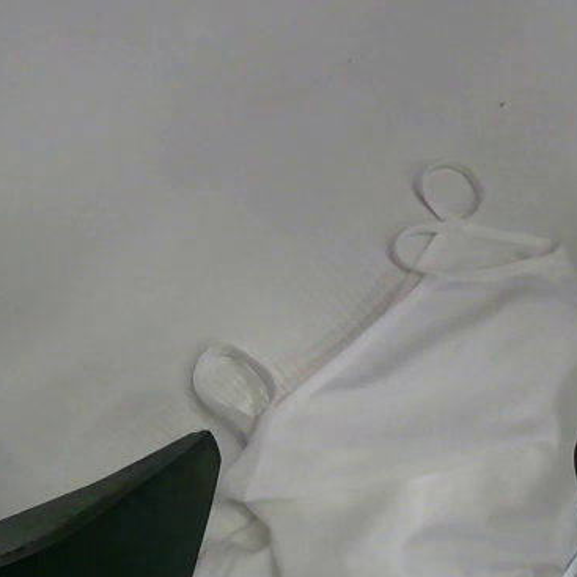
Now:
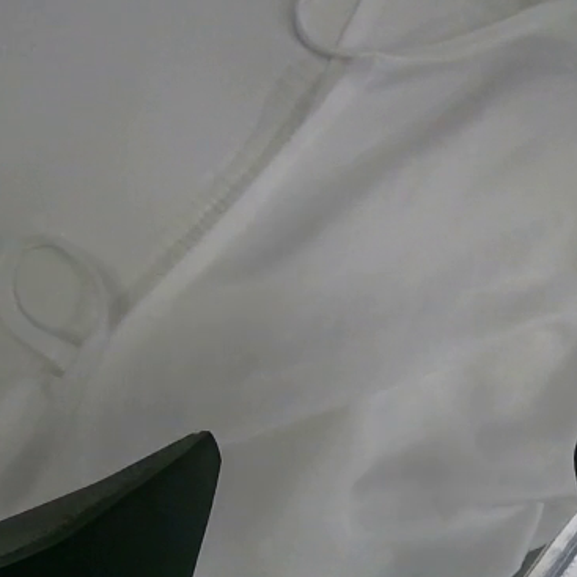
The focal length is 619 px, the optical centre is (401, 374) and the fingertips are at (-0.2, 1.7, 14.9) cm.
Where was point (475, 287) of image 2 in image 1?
[491, 414]
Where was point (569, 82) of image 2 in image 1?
[548, 301]
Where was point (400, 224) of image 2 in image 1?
[446, 369]
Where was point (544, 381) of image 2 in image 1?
[534, 481]
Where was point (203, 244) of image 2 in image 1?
[328, 367]
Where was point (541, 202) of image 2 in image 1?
[532, 367]
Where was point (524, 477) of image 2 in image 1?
[521, 547]
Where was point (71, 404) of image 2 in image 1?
[231, 459]
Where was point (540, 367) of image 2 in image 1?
[530, 472]
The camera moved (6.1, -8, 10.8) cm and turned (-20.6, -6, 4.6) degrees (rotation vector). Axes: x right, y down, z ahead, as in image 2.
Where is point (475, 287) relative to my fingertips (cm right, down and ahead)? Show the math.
Same point in image 1: (491, 414)
Lens distortion: small
Without the rotation = (491, 414) rotated by (20.6, 6, -4.6) degrees = (559, 173)
Shift in y = 173 - 287 = -114 px
Pixels from centre = 173 - 374 = -201 px
Depth = (focal length × move down - pixels from centre × move ahead) / shift = (619 × (-8) - (-201) × 10.8) / (-114) = (-4952 - (-2170.8)) / (-114) = -2781.2 / (-114) = 24.4 cm
Right of the camera = (x - centre x) × depth / focal length = (475 - 401) × 24.4 / 619 = 2.9 cm
Down from the camera = (y - centre y) × depth / focal length = (287 - 374) × 24.4 / 619 = -3.4 cm
From the fingertips = (right, down, depth) - fingertips = (2.9, -3.4, 24.4) - (-0.2, 1.7, 14.9) = (3.1, -5.1, 9.5) cm
Would closing now pinch that exact spot? no
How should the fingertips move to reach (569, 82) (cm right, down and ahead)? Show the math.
Same point in image 1: (548, 301)
Lens distortion: small
Without the rotation = (548, 301) rotated by (20.6, 6, -4.6) degrees = (625, 30)
Shift in x = 625 - 569 = 56 px
Pixels from centre = 625 - 401 = 224 px
Depth = (focal length × move right - pixels from centre × move ahead) / shift = (619 × 6.1 - 224 × 10.8) / 56 = (3775.9 - 2419.2) / 56 = 1356.7 / 56 = 24.2 cm
Right of the camera ≈ 6.7 cm
Down from the camera ≈ -11.6 cm
From the fingertips = (right, down, depth) - fingertips = (6.7, -11.6, 24.2) - (-0.2, 1.7, 14.9) = (6.9, -13.3, 9.3) cm
Would closing now pinch that exact spot? no
